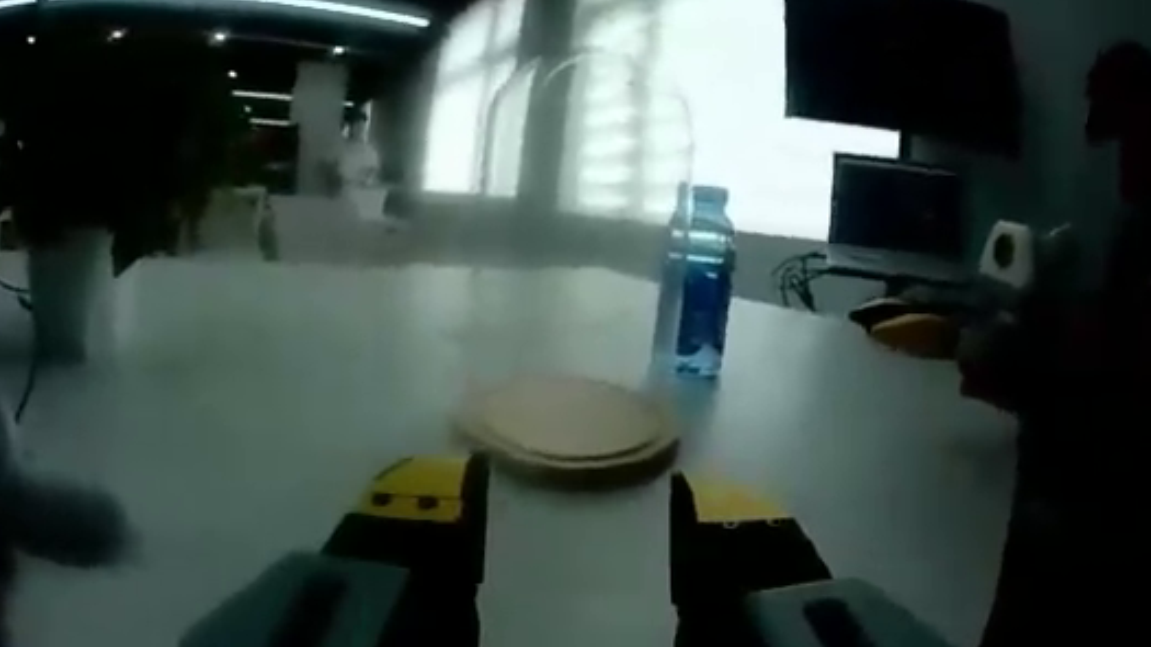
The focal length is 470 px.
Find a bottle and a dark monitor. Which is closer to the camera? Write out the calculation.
Bottle: pixel (709, 262), depth ≈ 48.9 cm
Dark monitor: pixel (899, 207), depth ≈ 89.5 cm
Compare the depths: 48.9 < 89.5
Answer: bottle
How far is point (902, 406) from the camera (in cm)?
41.4
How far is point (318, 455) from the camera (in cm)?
25.3
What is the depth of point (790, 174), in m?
1.544
